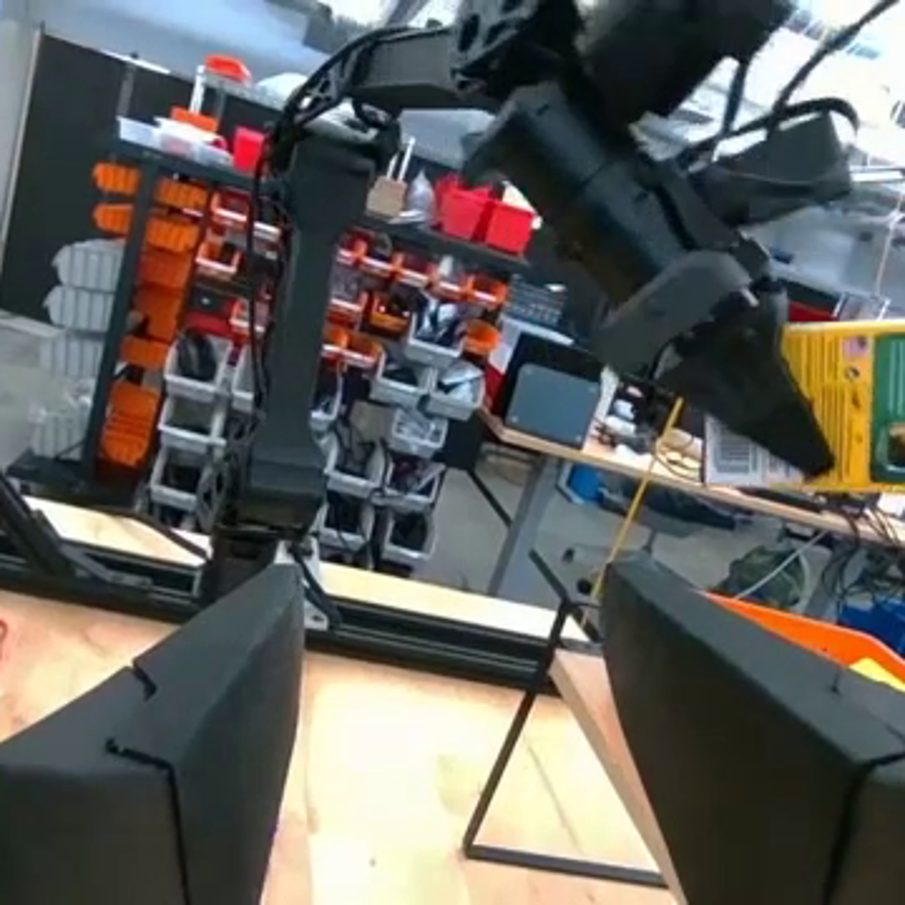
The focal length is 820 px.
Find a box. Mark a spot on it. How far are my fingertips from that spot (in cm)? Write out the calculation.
Where the fingertips would meet: pixel (450, 597), depth ~ 10.9 cm
Box: pixel (901, 378), depth ~ 32.8 cm
Forward = object depth - fingertip depth = 32.8 - 10.9 = 21.9 cm
Right of the fingertips ~ 20.5 cm
Down from the fingertips ~ -5.1 cm
Total distance = sqrt(forward**2 + right**2 + down**2) = sqrt(21.9**2 + 20.5**2 + (-5.1)**2) = 30.4 cm
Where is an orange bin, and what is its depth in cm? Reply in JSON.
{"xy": [850, 642], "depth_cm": 45.2}
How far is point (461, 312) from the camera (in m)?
2.267
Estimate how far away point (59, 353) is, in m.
2.739
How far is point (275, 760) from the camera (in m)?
0.087
